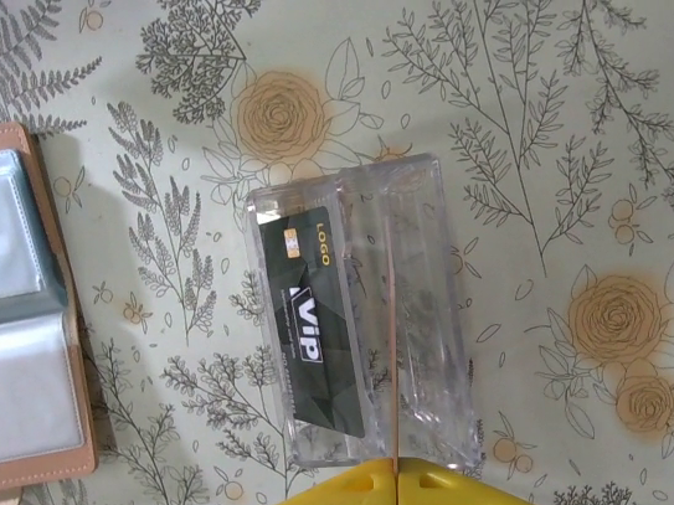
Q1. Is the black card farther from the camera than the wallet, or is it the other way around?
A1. the wallet

